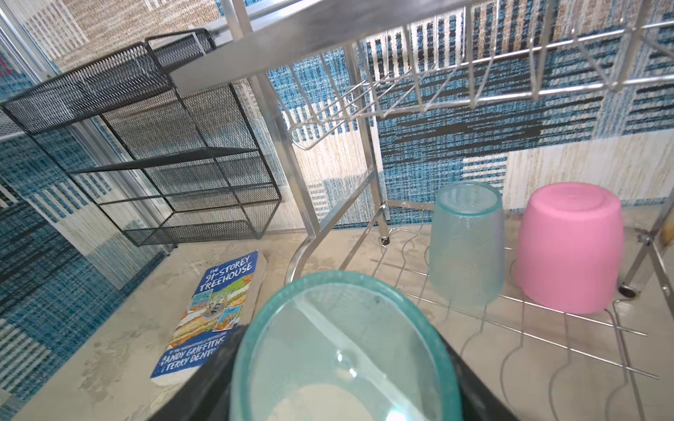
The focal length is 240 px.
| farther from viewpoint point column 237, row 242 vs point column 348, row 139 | point column 237, row 242 |
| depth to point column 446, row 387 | 6.1 centimeters |
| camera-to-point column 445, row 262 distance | 26.2 centimeters |
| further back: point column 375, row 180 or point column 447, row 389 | point column 375, row 180 |
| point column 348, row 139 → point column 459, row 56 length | 20.8 centimeters |
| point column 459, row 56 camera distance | 34.9 centimeters |
